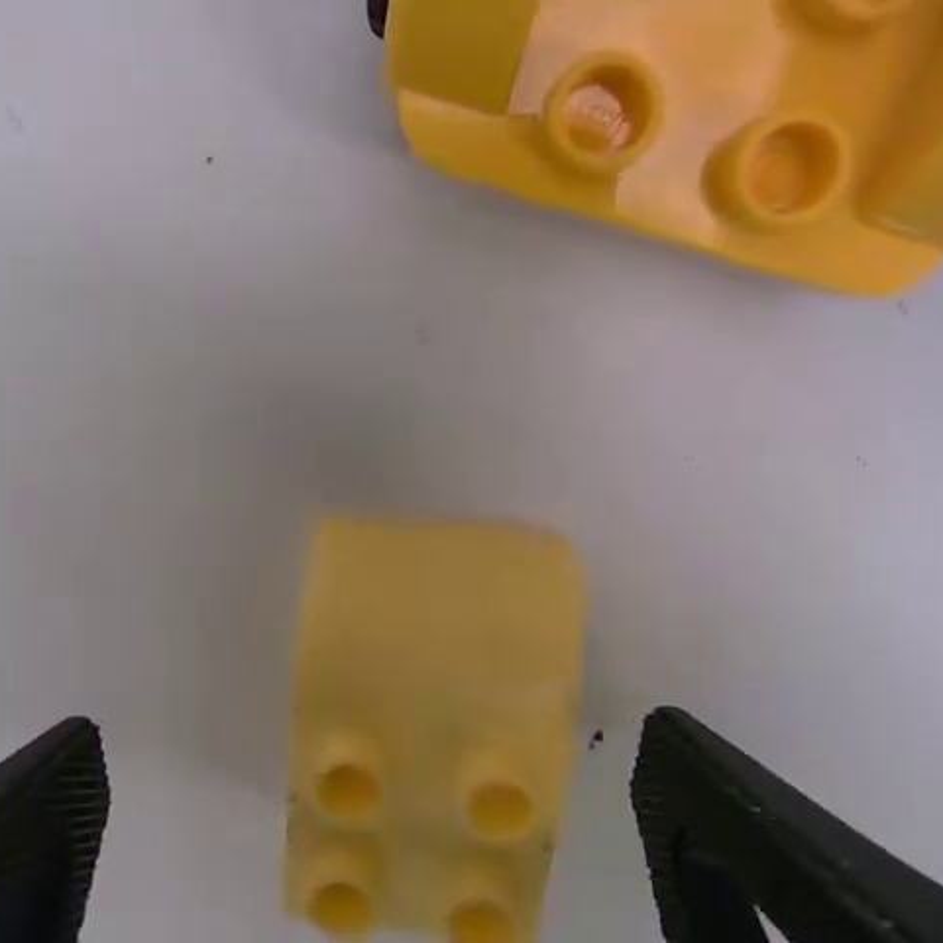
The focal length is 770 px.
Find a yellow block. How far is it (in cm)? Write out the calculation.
Position in the image: (433, 690)
Edges: (289, 723), (574, 740)
Size in pixels = sqrt((574 - 289)^2 + (740 - 723)^2) = 286 px
Physical size ≈ 3.2 cm
Distance from the camera = focal length * physical size / size in pixels = 770 * 3.2 / 286 = 8.6 cm
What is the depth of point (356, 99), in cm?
8.6
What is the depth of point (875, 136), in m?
0.064
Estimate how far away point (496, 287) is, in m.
0.091
